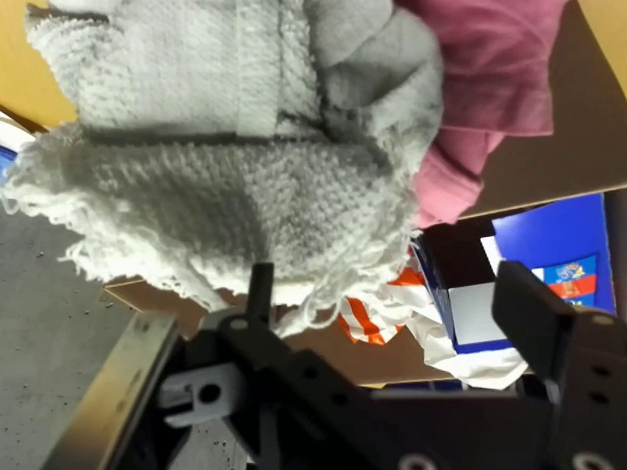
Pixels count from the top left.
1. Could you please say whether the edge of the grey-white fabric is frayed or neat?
It is frayed.
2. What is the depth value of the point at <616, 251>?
40.4 centimetres
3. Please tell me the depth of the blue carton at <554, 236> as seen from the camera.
38.2 centimetres
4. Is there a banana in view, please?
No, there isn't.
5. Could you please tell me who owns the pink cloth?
I'm sorry, but the photo can't show who owns the pink cloth.
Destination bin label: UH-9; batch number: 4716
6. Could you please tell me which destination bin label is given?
The destination bin label is UH-9.
